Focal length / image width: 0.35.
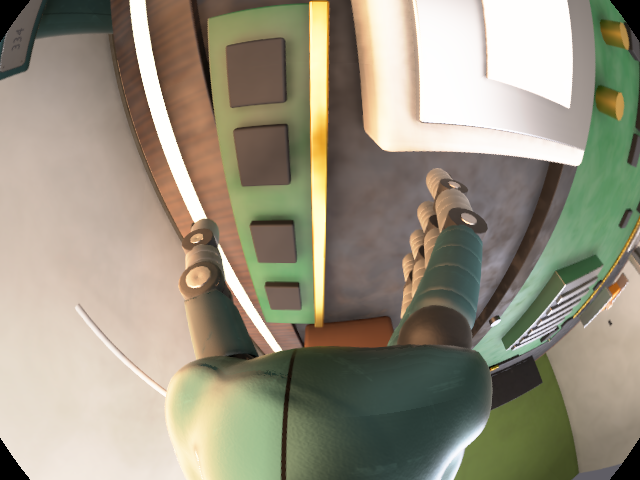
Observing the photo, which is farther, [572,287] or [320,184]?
[572,287]

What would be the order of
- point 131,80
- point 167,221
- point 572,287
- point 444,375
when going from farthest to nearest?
point 167,221
point 572,287
point 131,80
point 444,375

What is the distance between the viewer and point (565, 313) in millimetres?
300

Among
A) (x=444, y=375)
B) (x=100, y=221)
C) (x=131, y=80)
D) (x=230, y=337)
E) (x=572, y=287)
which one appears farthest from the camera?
(x=100, y=221)

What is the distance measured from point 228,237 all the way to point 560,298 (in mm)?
548

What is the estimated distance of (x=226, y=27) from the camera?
92 mm

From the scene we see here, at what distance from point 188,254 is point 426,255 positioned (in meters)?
0.12

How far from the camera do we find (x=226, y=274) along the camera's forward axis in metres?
0.23

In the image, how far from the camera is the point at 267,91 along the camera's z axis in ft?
0.39

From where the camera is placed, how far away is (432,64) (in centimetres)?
7.6

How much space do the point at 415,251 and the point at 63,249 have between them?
0.91 metres

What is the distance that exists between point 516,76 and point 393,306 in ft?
0.98

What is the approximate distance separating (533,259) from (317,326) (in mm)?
331

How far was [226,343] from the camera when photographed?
7.0cm

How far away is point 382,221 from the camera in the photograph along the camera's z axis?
0.693ft

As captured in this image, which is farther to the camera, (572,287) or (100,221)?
(100,221)

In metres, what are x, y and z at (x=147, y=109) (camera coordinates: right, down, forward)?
(-0.138, -0.104, 0.123)

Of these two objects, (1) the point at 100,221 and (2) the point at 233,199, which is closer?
(2) the point at 233,199

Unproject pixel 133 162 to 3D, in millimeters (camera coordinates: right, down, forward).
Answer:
(-827, -344, 724)

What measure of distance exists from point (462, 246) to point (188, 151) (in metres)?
0.19

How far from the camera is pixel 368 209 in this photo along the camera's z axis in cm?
20.3

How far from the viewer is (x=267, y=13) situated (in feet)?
0.29

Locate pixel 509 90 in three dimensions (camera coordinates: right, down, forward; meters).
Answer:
(0.108, -0.085, 0.076)
